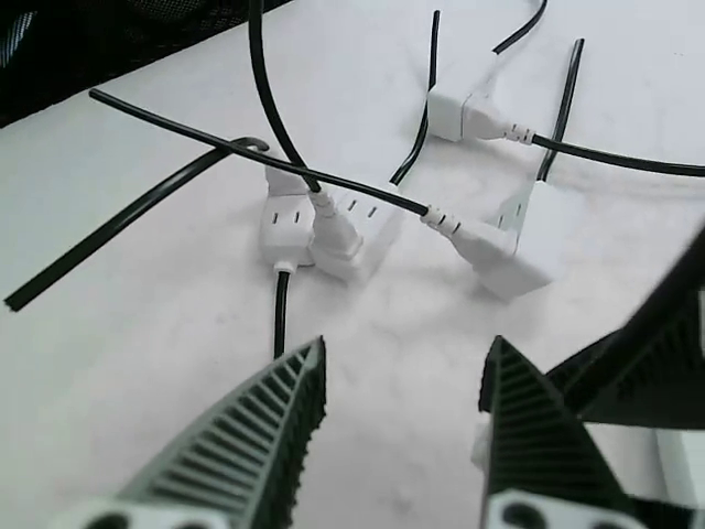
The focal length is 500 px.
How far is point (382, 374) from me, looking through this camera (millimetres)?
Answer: 227 mm.
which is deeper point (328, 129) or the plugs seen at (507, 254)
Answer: Point (328, 129).
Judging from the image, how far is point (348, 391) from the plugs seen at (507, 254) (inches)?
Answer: 3.7 in.
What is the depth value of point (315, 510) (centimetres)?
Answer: 20.2 cm.
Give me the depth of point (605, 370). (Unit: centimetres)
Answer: 12.1 cm.
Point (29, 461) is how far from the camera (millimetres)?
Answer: 241 mm.
